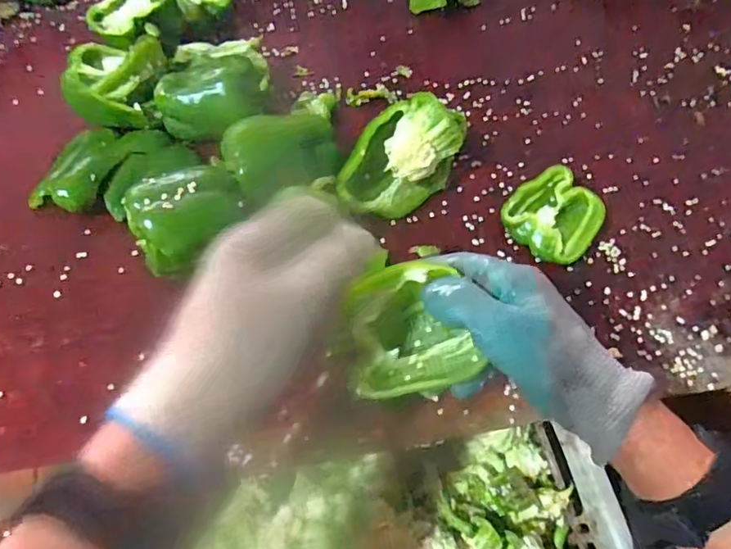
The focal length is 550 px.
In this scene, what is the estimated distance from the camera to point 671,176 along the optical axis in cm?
51.4

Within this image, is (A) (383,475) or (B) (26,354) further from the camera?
(A) (383,475)

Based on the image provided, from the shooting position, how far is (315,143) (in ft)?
1.532

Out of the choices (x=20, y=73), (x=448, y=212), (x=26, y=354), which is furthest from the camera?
(x=20, y=73)

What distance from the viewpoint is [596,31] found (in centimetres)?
59.2

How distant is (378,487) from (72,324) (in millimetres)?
296

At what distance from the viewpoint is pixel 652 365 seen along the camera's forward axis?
0.438m

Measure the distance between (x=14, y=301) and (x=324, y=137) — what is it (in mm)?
285

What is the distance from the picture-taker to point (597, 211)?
474 mm

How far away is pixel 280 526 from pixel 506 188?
1.211 feet

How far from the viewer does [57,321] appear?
1.436ft

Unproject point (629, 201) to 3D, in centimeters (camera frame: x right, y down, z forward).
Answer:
(24.5, -6.7, 50.0)

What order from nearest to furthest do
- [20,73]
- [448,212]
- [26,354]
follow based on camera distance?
[26,354] < [448,212] < [20,73]

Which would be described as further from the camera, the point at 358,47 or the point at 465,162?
the point at 358,47

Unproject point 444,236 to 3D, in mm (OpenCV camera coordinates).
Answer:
(70, -34, 484)

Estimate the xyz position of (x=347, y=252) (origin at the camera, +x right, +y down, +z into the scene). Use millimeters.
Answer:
(-9, -11, 283)

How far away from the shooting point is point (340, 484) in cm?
50.1

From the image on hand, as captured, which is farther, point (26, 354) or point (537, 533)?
point (537, 533)

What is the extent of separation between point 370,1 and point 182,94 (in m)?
0.260

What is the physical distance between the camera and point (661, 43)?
0.585m

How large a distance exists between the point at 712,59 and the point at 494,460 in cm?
48.1

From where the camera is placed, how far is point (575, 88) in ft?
1.824

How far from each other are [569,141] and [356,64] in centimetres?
23.0
